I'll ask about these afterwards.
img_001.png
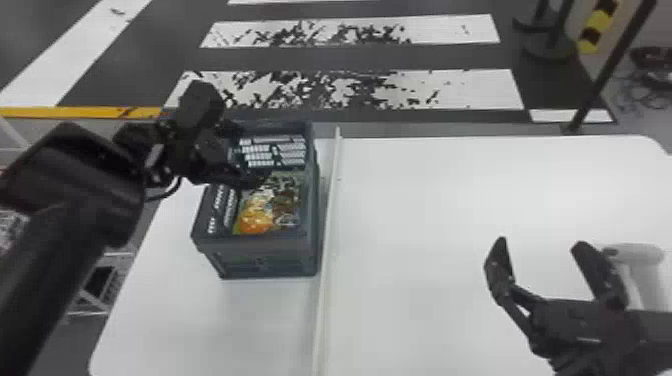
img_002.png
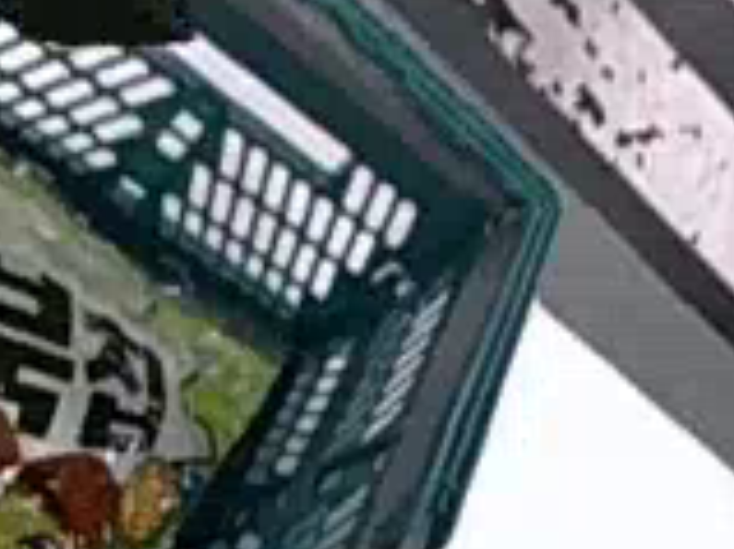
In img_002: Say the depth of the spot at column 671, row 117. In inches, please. approx. 75.3 inches
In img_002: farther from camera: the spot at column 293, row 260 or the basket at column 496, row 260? the spot at column 293, row 260
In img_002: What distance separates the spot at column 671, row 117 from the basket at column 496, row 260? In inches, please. approx. 68.1 inches
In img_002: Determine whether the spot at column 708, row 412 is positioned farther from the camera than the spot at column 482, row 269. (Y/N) Y
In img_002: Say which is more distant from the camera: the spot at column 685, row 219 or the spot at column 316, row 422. the spot at column 685, row 219
